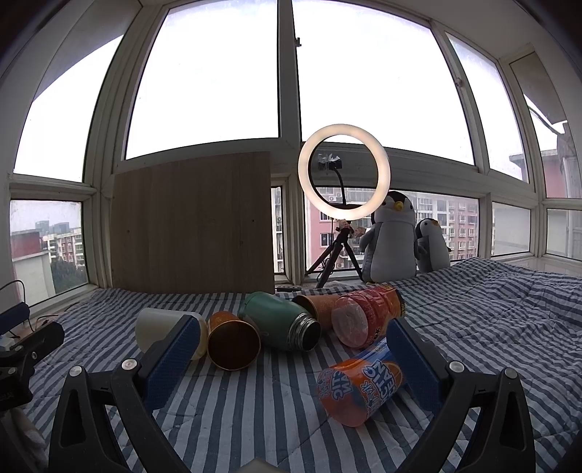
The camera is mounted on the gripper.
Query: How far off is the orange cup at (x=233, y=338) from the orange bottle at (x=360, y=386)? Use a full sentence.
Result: A straight line from the orange bottle at (x=360, y=386) to the orange cup at (x=233, y=338) would be 195 mm long.
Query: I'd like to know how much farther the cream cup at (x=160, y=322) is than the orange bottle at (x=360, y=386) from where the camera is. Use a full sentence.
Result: From the viewpoint, the cream cup at (x=160, y=322) is farther than the orange bottle at (x=360, y=386) by approximately 110 mm.
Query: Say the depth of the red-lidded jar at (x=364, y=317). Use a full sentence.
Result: Along the camera's viewing axis, the red-lidded jar at (x=364, y=317) is 285 mm out.
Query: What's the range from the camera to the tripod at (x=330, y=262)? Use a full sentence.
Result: From where the picture was taken, the tripod at (x=330, y=262) is about 605 mm away.
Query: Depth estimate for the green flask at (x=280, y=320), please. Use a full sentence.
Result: The green flask at (x=280, y=320) appears at a camera distance of 303 mm.
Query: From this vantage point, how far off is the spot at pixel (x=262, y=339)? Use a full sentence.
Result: From where the picture was taken, the spot at pixel (x=262, y=339) is about 316 mm away.
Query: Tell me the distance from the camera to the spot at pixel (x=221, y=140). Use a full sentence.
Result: The spot at pixel (x=221, y=140) appears at a camera distance of 644 mm.
